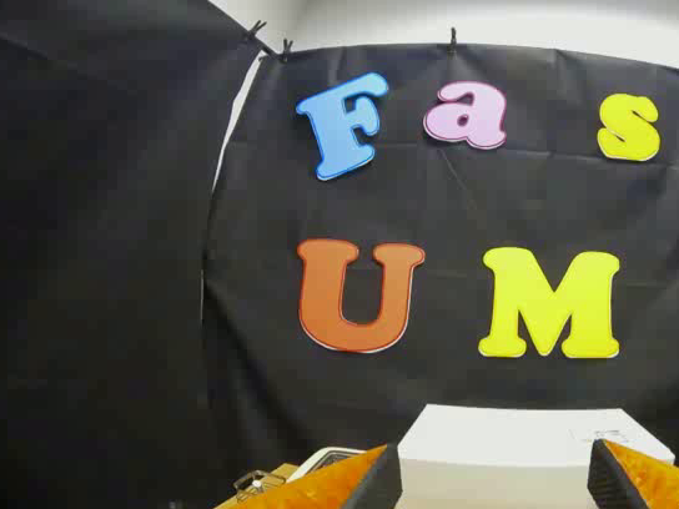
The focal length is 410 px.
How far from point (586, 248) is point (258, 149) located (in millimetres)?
988

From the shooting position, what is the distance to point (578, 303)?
32.11 inches

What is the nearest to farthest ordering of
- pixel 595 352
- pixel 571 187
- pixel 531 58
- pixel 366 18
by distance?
pixel 595 352
pixel 571 187
pixel 531 58
pixel 366 18

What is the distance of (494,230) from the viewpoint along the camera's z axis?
3.056ft

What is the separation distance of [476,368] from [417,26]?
1497 millimetres

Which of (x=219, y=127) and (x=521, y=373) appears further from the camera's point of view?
(x=219, y=127)

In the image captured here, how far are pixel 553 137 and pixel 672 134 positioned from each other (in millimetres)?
366

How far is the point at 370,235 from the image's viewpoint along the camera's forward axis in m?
1.034

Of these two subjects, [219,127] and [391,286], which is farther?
[219,127]

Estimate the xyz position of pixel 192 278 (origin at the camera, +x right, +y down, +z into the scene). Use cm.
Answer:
(-41.7, 6.6, 106.3)

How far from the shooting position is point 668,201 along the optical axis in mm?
769

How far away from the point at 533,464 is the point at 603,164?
0.869 metres

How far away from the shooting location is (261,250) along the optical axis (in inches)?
43.51

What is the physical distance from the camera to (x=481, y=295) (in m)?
0.909

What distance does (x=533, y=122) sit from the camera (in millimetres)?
956

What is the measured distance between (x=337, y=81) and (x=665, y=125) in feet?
3.327

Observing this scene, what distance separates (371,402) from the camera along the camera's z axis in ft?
3.078

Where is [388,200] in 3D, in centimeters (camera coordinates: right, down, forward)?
(12.5, -16.1, 104.0)

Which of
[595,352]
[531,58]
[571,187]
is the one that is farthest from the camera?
[531,58]

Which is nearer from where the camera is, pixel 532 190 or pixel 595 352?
pixel 595 352

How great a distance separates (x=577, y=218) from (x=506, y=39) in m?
0.754

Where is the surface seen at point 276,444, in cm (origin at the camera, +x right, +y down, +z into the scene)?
(-22.4, 57.8, 100.7)

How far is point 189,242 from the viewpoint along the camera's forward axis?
106.0 centimetres
